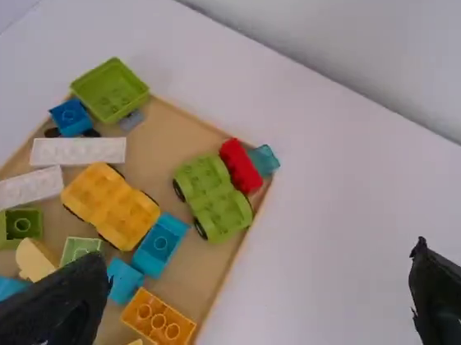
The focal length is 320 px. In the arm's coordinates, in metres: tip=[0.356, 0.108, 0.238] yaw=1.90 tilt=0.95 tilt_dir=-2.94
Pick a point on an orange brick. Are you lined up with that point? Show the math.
Orange brick: pixel (159, 317)
Where the gripper would land, going straight down: (214, 304)
Gap right in the picture ≈ -0.052 m
Gap up in the picture ≈ -0.013 m
Picture right, in the arm's axes = (cos(yaw), sin(yaw)) = (cos(1.90), sin(1.90)) = (-0.323, 0.946)
Picture up, in the arm's axes = (-sin(yaw), cos(yaw)) = (-0.946, -0.323)
Move = gap right × picture right + gap up × picture up = -0.052 × (-0.323, 0.946) + (-0.013) × (-0.946, -0.323) = (0.029, -0.045) m
Target = tip + move = (0.356, 0.108) + (0.029, -0.045) = (0.385, 0.063) m
Length of the move = √(0.029² + (-0.045)²) = 0.054 m
Lined up (within 0.02 m)? 0.054 ≥ 0.02, so no
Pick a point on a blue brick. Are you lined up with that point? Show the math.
Blue brick: pixel (159, 246)
Where the gripper would land, going straight down: (214, 304)
Gap right in the picture ≈ -0.060 m
Gap up in the picture ≈ 0.053 m
Picture right, in the arm's axes = (cos(yaw), sin(yaw)) = (cos(1.90), sin(1.90)) = (-0.323, 0.946)
Picture up, in the arm's axes = (-sin(yaw), cos(yaw)) = (-0.946, -0.323)
Move = gap right × picture right + gap up × picture up = -0.060 × (-0.323, 0.946) + 0.053 × (-0.946, -0.323) = (-0.031, -0.074) m
Target = tip + move = (0.356, 0.108) + (-0.031, -0.074) = (0.325, 0.034) m
Length of the move = √((-0.031)² + (-0.074)²) = 0.080 m
Lined up (within 0.02 m)? 0.080 ≥ 0.02, so no
